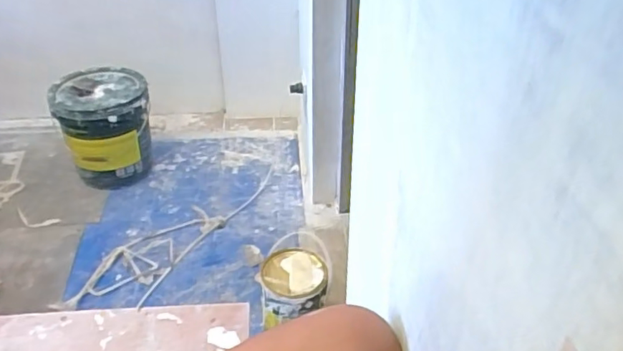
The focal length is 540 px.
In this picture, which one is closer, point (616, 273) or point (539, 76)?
point (616, 273)

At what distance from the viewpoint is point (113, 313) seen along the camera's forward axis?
683 mm

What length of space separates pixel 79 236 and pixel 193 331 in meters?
1.076

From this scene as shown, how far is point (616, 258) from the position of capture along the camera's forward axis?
0.188 meters

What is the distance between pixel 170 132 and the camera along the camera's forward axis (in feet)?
6.610

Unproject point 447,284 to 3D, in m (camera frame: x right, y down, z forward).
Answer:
(0.094, 0.076, 0.376)

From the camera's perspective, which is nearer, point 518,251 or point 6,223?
point 518,251

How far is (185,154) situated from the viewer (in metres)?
1.907

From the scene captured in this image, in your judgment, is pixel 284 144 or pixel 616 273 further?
pixel 284 144

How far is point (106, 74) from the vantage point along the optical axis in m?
1.715

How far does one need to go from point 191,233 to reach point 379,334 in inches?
45.91

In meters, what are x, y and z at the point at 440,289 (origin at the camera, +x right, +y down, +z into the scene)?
(0.094, 0.083, 0.397)

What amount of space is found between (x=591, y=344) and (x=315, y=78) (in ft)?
5.055

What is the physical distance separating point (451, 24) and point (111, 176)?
155.8cm

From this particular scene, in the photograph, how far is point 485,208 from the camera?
303mm

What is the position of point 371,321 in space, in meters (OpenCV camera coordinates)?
(0.059, 0.144, 0.535)

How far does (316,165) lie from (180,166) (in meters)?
0.475

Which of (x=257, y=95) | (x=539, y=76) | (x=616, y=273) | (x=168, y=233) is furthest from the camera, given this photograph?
(x=257, y=95)

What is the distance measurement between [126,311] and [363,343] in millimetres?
332

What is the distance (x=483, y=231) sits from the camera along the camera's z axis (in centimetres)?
30.7

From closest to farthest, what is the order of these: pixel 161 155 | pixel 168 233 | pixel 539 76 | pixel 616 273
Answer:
pixel 616 273 → pixel 539 76 → pixel 168 233 → pixel 161 155

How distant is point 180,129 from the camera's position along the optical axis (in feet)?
6.667

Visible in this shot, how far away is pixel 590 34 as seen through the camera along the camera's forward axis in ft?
0.660
